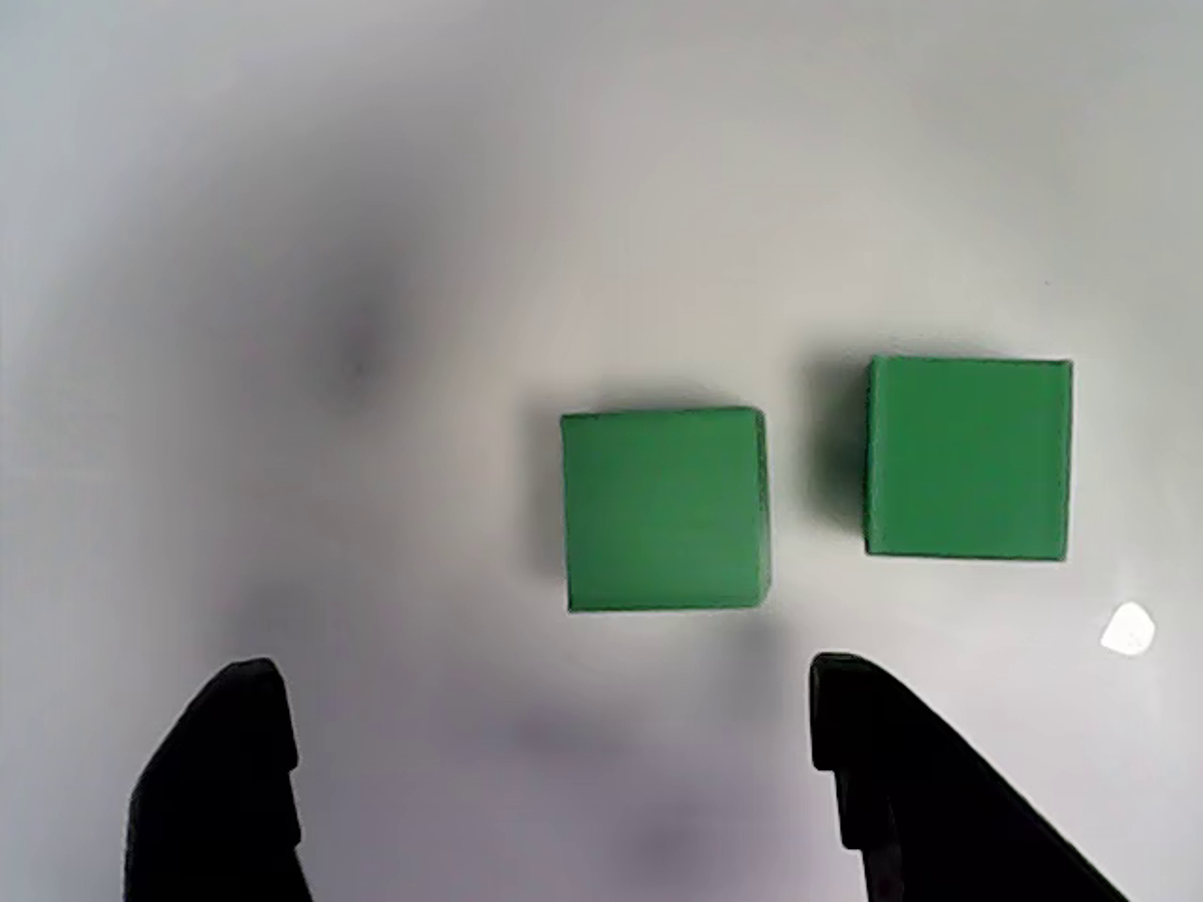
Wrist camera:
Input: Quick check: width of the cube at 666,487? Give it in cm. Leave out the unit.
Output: 2.1
